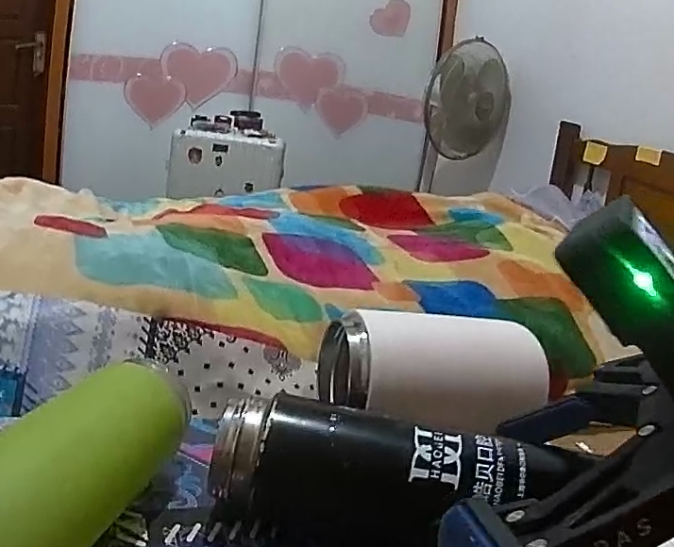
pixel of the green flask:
(59, 486)
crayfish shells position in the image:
Not in frame.
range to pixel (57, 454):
19.5 cm.
